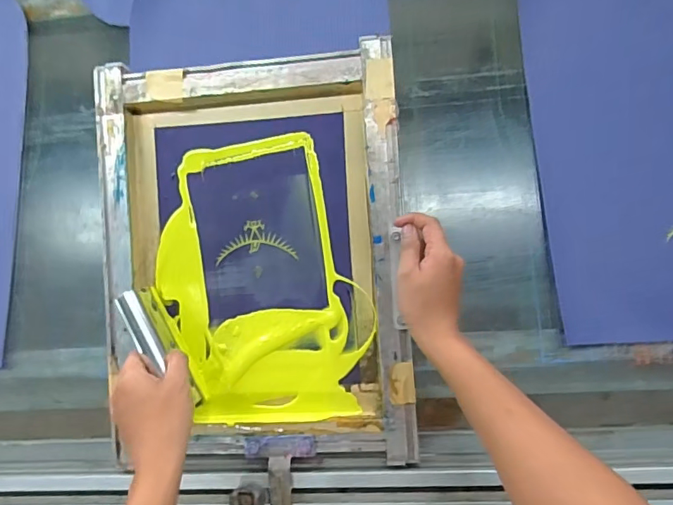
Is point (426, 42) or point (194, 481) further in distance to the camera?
point (426, 42)

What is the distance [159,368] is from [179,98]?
0.326m

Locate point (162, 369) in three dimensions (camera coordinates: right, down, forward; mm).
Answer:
(-178, 120, 496)

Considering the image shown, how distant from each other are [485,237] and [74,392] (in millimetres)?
594

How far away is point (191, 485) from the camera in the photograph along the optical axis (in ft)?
1.922

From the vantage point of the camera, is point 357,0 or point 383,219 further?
point 357,0

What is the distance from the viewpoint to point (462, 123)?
653 mm

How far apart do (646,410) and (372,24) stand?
46.42 inches

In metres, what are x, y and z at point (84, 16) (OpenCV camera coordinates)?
(-0.388, -0.363, 0.744)

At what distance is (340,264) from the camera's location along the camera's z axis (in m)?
0.601

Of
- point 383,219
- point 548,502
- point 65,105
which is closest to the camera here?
point 548,502

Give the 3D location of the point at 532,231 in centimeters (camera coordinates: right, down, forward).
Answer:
(25.1, -2.7, 61.7)

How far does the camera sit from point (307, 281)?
60.2 cm

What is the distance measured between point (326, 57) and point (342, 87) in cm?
3.9

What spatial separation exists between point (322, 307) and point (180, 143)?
0.914 ft

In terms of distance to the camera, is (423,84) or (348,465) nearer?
(348,465)

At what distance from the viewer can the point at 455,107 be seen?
65.7cm

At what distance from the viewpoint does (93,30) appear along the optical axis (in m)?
0.745

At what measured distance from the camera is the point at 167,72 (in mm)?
597

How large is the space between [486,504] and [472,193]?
0.375 meters

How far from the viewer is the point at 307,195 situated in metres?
0.605

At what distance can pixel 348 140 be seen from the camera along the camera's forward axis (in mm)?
598

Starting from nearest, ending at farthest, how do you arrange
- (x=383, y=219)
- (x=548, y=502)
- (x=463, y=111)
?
(x=548, y=502) → (x=383, y=219) → (x=463, y=111)
